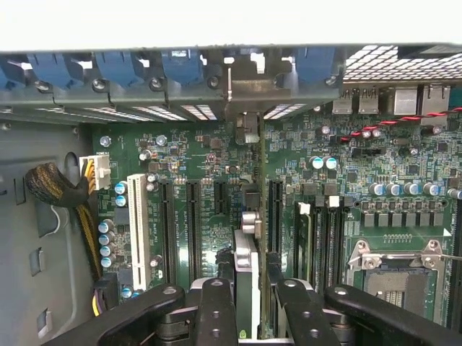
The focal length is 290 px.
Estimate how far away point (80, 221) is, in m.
0.20
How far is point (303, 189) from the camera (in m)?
0.21
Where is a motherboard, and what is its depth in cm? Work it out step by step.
Location: (359, 207)
Endpoints: (97, 201), (456, 219)
Apparent size = √((456 − 97)² + (219 − 201)²) = 359 px
Actual size ≈ 27.3 cm
Depth = focal length × actual size / apparent size = 290 × 27.3 / 359 = 22.1 cm
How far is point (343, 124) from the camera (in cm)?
20.5
